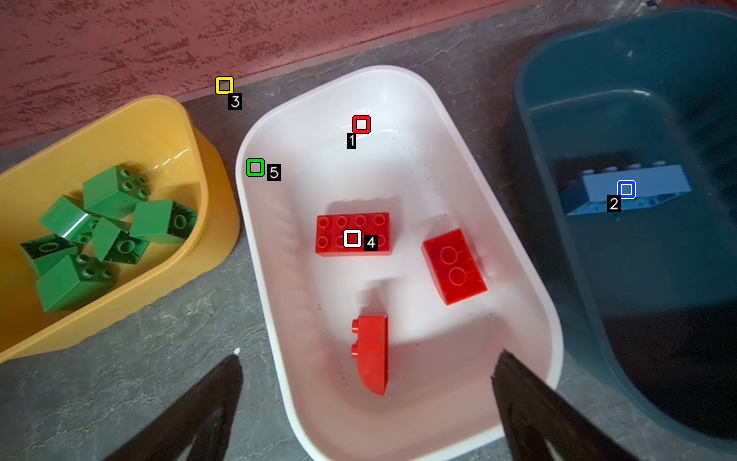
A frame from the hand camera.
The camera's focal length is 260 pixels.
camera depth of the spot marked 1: 24 cm.
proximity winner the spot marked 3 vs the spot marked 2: The spot marked 2.
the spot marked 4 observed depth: 22 cm.
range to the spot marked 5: 21 cm.
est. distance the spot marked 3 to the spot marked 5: 19 cm.
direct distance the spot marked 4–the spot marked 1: 10 cm.
